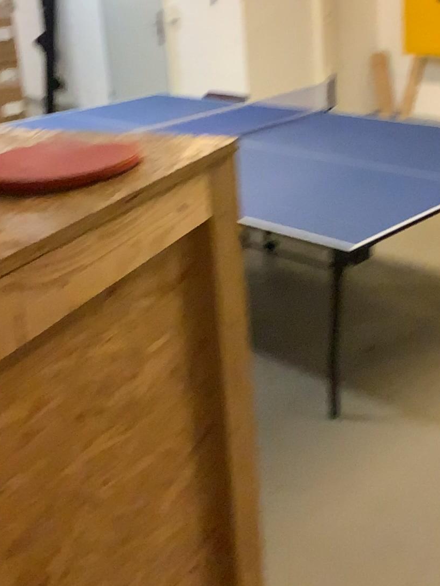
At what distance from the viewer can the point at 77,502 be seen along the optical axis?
779 millimetres

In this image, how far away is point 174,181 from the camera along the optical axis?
0.80 metres

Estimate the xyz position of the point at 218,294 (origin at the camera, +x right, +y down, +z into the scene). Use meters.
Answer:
(0.00, 0.00, 0.92)

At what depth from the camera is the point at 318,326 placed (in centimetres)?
367

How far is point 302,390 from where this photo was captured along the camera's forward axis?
10.4 feet

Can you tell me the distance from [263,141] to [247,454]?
8.21 ft

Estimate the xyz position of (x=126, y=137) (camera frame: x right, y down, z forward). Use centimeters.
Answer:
(-10, -16, 86)

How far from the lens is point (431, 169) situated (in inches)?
120

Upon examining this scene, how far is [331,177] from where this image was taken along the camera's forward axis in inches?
118

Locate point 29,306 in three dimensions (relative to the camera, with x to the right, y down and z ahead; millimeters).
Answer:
(-142, 9, 652)

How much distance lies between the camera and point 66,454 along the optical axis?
0.75m

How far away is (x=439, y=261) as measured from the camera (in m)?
4.16

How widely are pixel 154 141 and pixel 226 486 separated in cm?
43

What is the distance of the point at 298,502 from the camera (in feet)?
8.48
